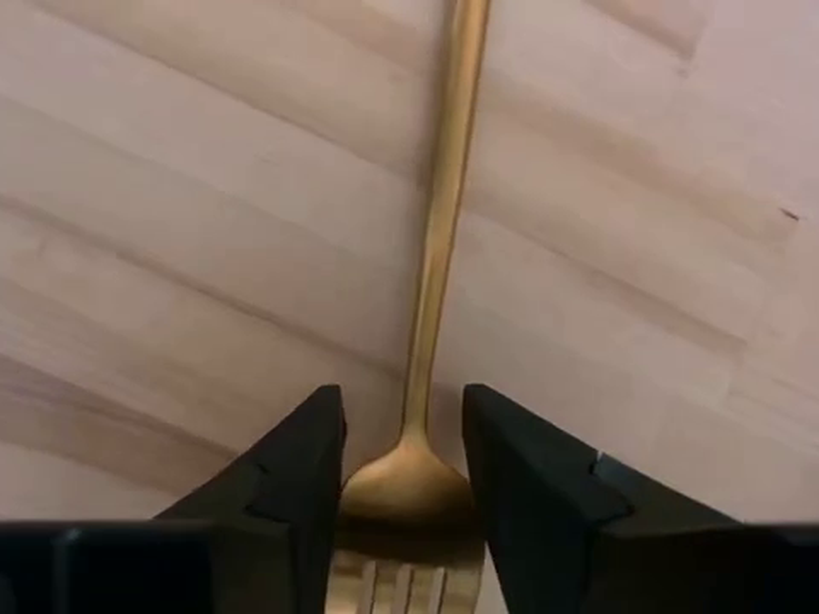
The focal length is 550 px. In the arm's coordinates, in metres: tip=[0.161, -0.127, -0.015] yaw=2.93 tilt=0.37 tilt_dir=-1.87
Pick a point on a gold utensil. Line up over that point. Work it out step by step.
Gold utensil: pixel (408, 536)
Spot straight below the gripper: (410, 404)
Offset right in the image ≈ -0.003 m
Offset up in the image ≈ -0.021 m
Image right, in the arm's axes = (cos(yaw), sin(yaw)) = (cos(2.93), sin(2.93)) = (-0.978, 0.210)
Image up, in the arm's axes = (-sin(yaw), cos(yaw)) = (-0.210, -0.978)
Move = offset right × image right + offset up × image up = -0.003 × (-0.978, 0.210) + (-0.021) × (-0.210, -0.978) = (0.007, 0.020) m
New position = tip + move = (0.161, -0.127) + (0.007, 0.020) = (0.168, -0.107) m
Distance to move = √(0.007² + 0.020²) = 0.021 m
Lined up before the move (within 0.02 m)? 0.021 ≥ 0.02, so no
